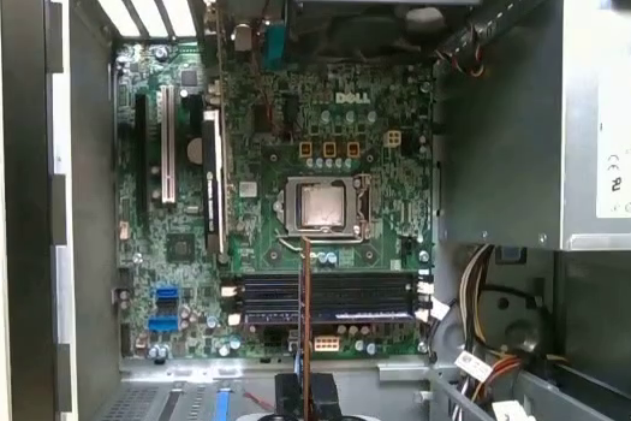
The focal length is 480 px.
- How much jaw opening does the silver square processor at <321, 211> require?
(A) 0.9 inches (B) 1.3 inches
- (B) 1.3 inches
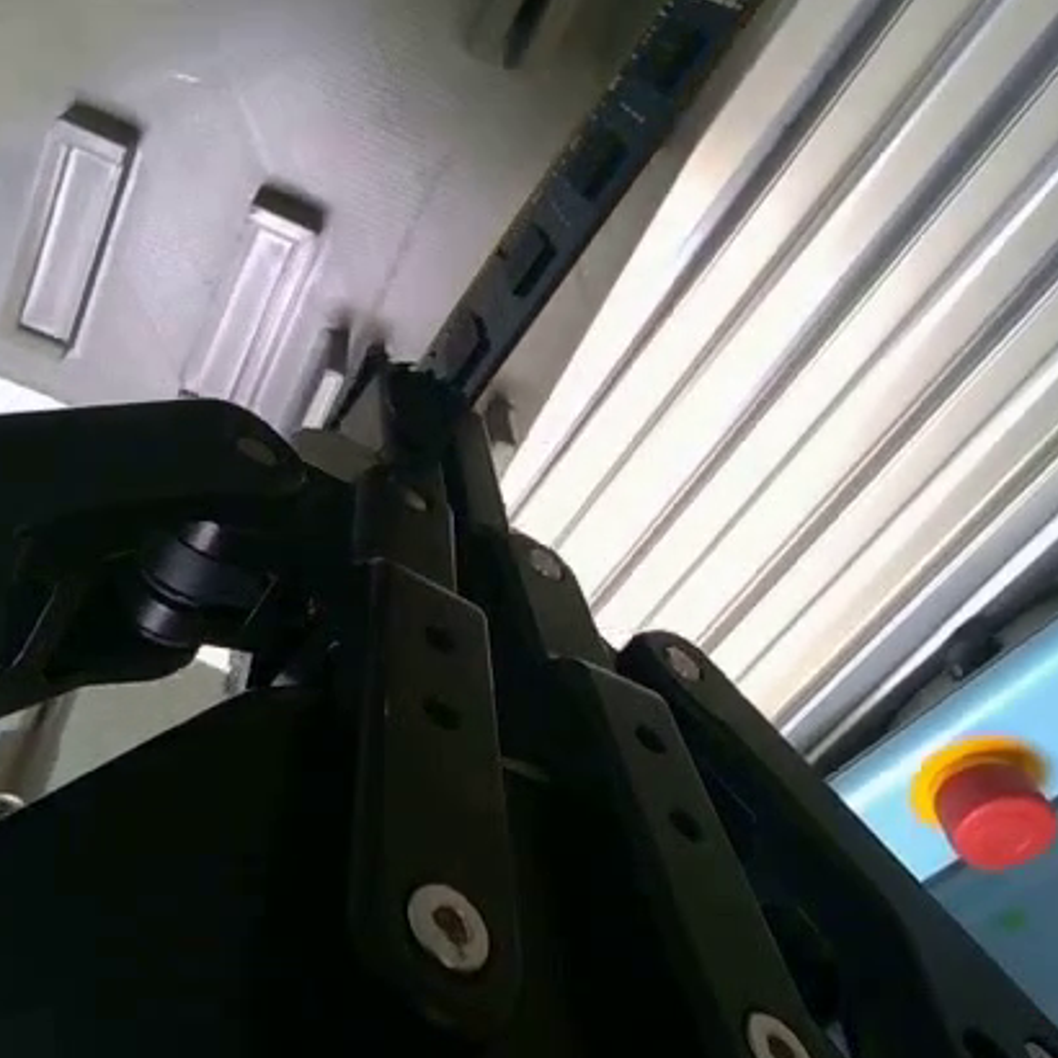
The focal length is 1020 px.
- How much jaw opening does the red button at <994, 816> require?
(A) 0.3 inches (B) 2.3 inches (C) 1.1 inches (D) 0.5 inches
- (C) 1.1 inches
